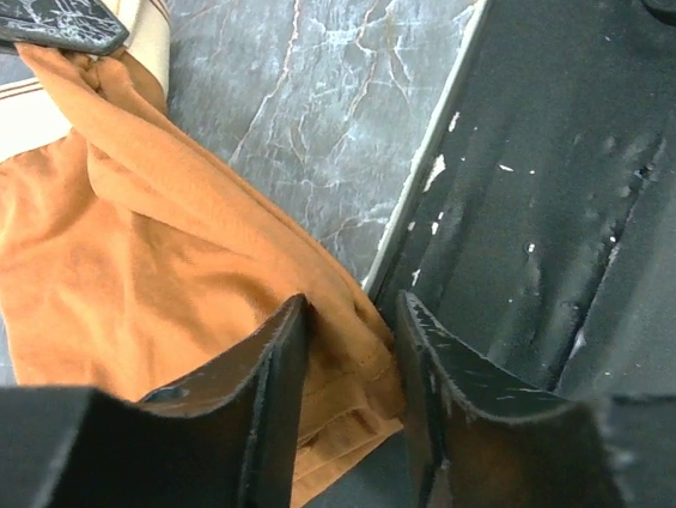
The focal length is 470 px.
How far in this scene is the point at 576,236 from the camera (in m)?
0.130

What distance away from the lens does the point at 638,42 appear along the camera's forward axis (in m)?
0.128

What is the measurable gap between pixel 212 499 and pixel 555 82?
0.457 feet

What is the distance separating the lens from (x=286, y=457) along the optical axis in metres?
0.099

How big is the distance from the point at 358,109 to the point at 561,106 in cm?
6.7

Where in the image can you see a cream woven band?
(14, 127)

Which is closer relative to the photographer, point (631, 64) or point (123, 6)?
point (631, 64)

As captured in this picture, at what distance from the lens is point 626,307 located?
12.3 cm

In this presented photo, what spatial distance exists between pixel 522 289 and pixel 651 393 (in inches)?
1.64

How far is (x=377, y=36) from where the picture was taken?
0.165 m

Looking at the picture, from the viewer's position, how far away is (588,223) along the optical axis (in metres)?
0.129

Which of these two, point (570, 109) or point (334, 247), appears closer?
point (570, 109)

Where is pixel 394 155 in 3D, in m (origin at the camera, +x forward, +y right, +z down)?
(0.158, 0.019, -0.034)

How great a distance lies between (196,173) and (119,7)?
73mm

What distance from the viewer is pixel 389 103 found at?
6.34 inches

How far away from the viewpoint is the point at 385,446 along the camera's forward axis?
15.0 centimetres

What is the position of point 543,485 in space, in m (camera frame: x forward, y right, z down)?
(0.039, 0.018, 0.020)

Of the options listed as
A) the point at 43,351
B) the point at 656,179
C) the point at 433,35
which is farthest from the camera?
the point at 43,351
